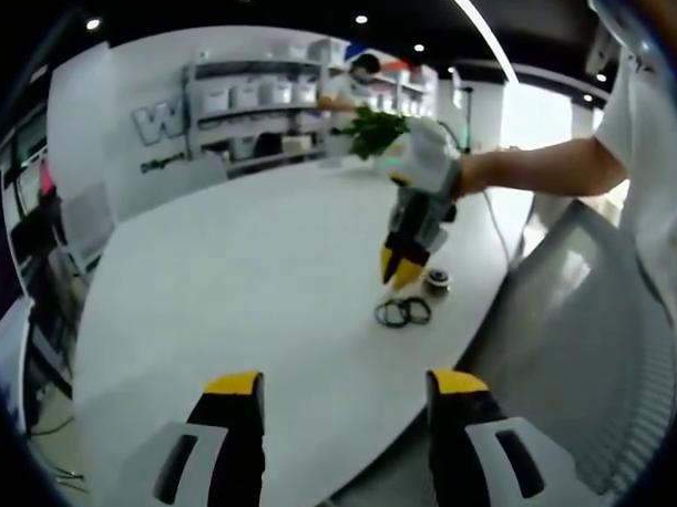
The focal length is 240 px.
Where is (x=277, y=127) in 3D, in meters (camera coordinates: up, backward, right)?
(1.609, -2.627, -0.774)

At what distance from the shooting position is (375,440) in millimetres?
152

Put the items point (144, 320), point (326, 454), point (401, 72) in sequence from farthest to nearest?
point (401, 72), point (144, 320), point (326, 454)

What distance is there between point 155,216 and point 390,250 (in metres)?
0.898

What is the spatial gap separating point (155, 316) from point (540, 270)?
0.602 meters

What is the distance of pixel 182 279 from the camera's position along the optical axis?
35.7 cm

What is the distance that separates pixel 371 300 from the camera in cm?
30.9

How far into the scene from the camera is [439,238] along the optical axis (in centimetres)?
25.4

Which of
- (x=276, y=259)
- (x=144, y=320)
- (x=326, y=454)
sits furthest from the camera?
(x=276, y=259)

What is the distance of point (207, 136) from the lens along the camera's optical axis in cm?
210.0

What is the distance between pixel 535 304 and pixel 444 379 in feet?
0.851

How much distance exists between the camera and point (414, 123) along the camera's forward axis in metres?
0.196

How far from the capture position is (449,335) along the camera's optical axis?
247 mm

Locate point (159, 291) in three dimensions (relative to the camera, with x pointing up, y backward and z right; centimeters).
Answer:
(-6.4, -32.6, -32.0)

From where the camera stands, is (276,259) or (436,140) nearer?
(436,140)

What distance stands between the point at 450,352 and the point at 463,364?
0.090 ft

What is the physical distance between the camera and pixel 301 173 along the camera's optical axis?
1056 mm

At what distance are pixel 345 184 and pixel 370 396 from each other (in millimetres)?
762

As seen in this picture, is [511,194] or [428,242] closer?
[428,242]

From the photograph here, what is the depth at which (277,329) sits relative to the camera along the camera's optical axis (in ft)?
0.878

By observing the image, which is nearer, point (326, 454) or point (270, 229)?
point (326, 454)

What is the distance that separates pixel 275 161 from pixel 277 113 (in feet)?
2.136

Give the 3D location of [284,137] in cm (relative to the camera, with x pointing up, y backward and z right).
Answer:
(134.0, -243.5, -62.4)
